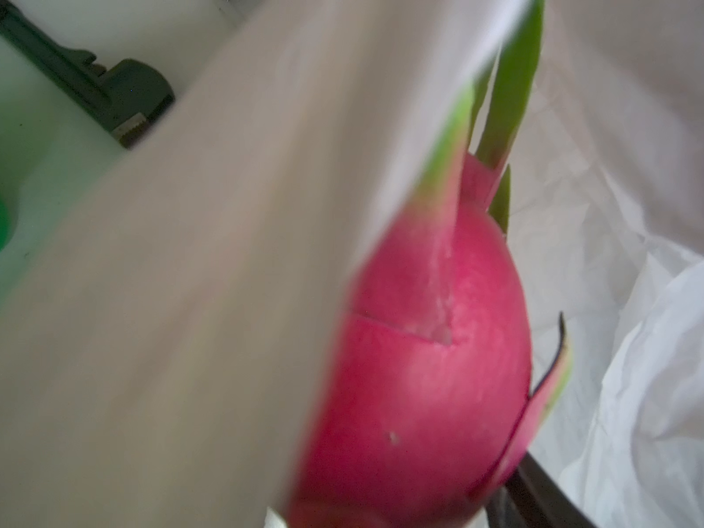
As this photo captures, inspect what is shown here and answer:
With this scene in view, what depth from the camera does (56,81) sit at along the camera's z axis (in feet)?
0.801

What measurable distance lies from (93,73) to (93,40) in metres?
0.046

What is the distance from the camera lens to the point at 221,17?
295 millimetres

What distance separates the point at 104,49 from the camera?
0.879 feet

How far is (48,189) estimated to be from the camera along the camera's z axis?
0.804 ft

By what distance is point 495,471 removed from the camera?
60 millimetres

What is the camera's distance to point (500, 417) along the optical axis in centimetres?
5.9

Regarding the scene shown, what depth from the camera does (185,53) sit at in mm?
283

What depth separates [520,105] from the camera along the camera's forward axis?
83 millimetres

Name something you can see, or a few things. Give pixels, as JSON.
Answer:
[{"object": "dragon fruit", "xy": [426, 374]}]

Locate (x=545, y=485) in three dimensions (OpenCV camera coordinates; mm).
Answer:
(43, 45, 61)

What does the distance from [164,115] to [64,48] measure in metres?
0.072

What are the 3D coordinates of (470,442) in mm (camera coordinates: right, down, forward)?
(24, 34, 58)

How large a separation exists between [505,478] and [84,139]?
1.122 feet

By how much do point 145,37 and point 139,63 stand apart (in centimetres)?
4.6
